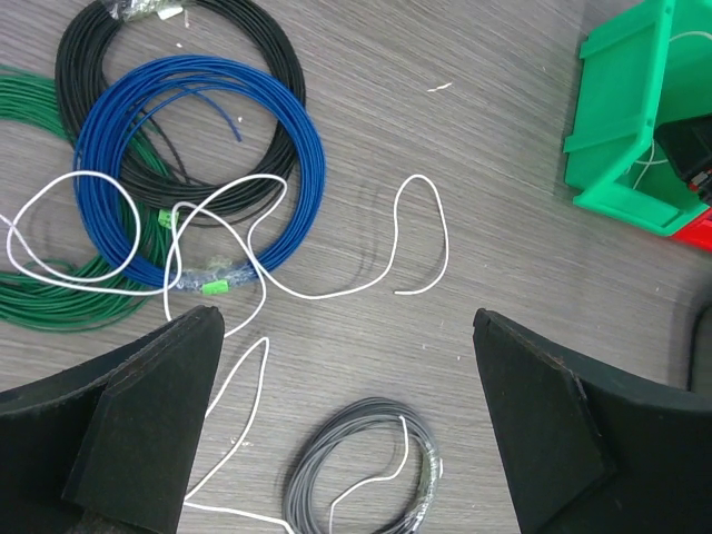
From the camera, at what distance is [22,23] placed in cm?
23.7

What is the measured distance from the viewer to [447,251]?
344mm

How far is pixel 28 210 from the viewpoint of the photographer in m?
0.239

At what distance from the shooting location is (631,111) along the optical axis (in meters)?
0.334

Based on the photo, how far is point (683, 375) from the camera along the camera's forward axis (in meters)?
0.459

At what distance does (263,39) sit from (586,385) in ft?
0.922

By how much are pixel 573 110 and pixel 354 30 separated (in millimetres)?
218

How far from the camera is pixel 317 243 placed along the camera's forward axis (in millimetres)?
303

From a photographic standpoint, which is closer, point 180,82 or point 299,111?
point 180,82

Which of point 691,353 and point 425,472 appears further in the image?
point 691,353

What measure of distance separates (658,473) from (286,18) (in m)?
0.319

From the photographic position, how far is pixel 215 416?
278mm

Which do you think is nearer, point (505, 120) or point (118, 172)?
point (118, 172)

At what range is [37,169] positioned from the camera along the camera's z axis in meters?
0.240

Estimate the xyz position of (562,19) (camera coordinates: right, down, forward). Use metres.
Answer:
(0.185, -0.226, 0.390)

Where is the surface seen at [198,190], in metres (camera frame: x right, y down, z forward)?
(-0.095, -0.047, 0.261)

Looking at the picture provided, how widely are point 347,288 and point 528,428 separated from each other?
8.44 inches
